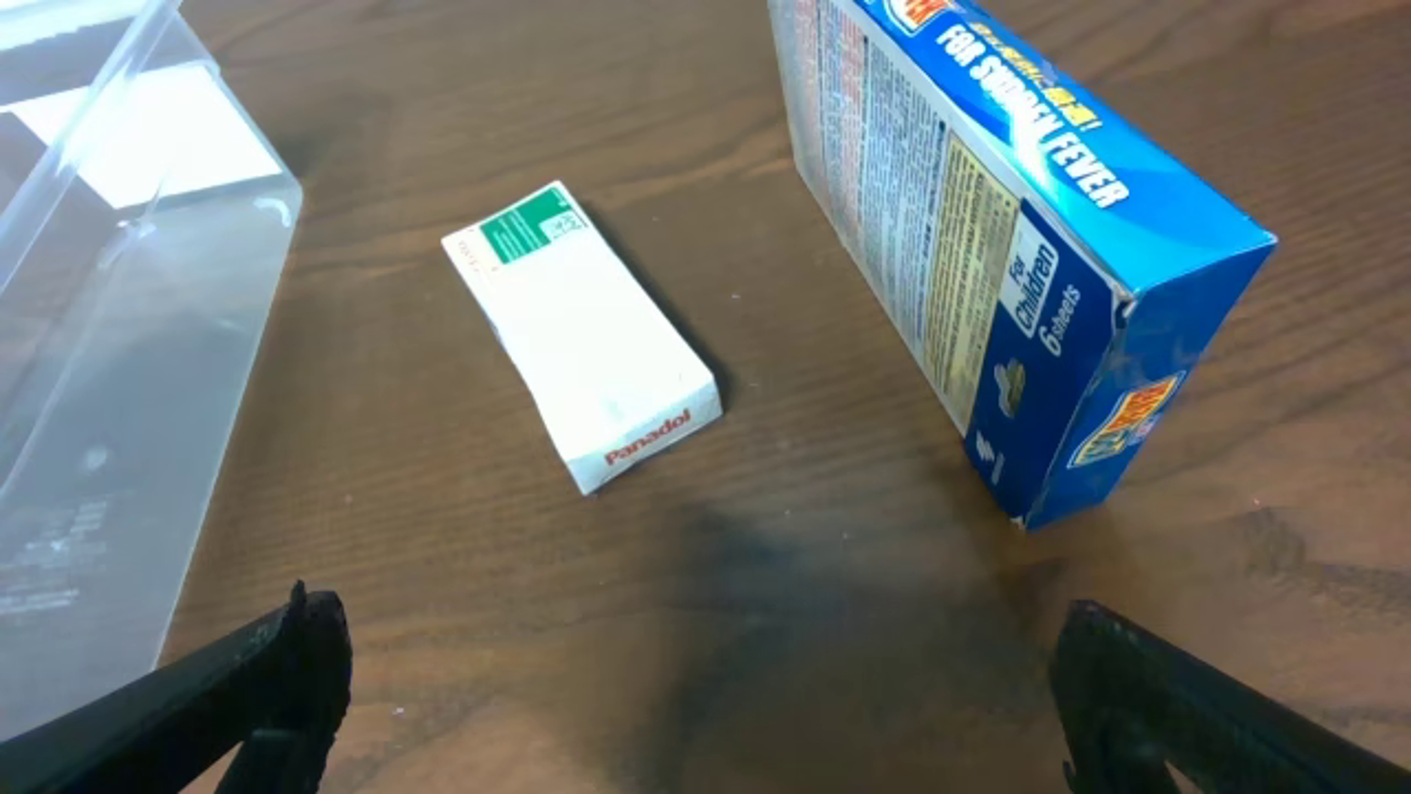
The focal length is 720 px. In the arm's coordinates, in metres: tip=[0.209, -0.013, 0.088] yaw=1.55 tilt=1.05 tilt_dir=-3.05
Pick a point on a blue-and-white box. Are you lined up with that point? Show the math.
Blue-and-white box: pixel (1054, 254)
Spot straight below the gripper: (781, 765)
Offset right in the image ≈ 0.064 m
Offset up in the image ≈ 0.067 m
Image right, in the arm's axes = (cos(yaw), sin(yaw)) = (cos(1.55), sin(1.55)) = (0.021, 1.000)
Image up, in the arm's axes = (-sin(yaw), cos(yaw)) = (-1.000, 0.021)
Move = offset right · image right + offset up · image up = 0.064 · (0.021, 1.000) + 0.067 · (-1.000, 0.021) = (-0.066, 0.065) m
New position = tip + move = (0.209, -0.013) + (-0.066, 0.065) = (0.143, 0.052) m
Length of the move = √((-0.066)² + 0.065²) = 0.093 m
Lined up (within 0.02 m)? 0.093 ≥ 0.02, so no
